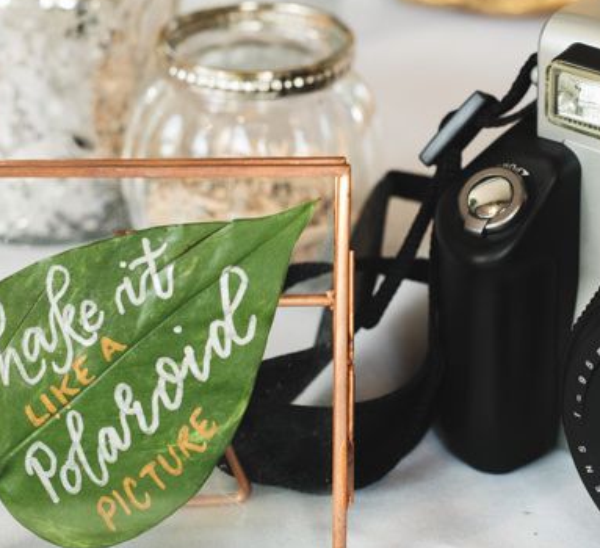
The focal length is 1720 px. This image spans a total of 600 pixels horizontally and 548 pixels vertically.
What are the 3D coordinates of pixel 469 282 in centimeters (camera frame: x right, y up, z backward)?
(5, 0, -56)

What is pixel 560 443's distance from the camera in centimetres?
61

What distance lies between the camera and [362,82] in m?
0.70

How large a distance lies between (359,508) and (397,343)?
0.31ft

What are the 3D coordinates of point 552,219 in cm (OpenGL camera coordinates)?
(8, 2, -55)

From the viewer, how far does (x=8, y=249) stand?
1.91 ft

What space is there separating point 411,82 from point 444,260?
1.11ft

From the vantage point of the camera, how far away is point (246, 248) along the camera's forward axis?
507 millimetres

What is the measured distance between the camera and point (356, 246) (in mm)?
661

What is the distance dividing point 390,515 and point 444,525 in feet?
0.06

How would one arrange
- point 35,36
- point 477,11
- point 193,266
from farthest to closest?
point 477,11 → point 35,36 → point 193,266

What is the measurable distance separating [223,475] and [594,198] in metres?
0.15

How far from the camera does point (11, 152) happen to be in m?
0.73

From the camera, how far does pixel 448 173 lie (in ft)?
1.94

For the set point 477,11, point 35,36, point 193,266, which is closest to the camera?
point 193,266

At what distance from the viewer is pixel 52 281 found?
0.51 metres

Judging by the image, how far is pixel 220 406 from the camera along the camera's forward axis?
52cm

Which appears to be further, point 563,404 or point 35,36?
point 35,36

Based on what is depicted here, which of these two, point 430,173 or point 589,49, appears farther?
point 430,173

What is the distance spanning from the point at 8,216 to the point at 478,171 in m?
0.23

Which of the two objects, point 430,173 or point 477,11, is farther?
point 477,11

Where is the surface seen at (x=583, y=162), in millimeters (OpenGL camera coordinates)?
(92, 36, -555)

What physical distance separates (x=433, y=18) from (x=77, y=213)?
1.02ft
